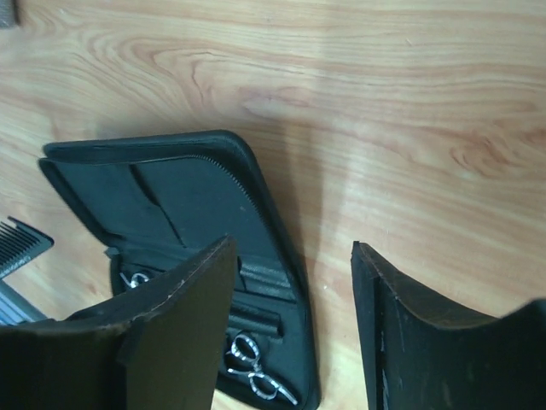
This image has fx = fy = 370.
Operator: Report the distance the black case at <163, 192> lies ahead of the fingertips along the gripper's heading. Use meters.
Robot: about 0.084 meters
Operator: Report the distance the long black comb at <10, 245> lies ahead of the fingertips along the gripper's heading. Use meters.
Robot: about 0.030 meters
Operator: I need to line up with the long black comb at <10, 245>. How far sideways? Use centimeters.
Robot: left: 16.1 centimeters
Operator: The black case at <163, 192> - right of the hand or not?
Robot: no
